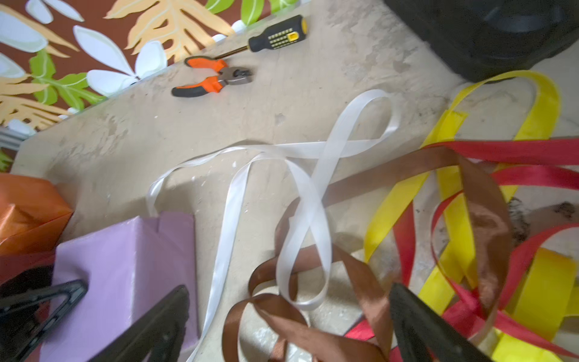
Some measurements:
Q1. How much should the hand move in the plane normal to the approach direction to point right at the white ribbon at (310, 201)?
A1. Right by 2.3 cm and down by 3.4 cm.

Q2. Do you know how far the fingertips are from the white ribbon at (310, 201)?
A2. About 14.0 cm.

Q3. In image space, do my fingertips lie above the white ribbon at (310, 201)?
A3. No.

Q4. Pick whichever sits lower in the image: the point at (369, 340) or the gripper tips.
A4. The point at (369, 340).

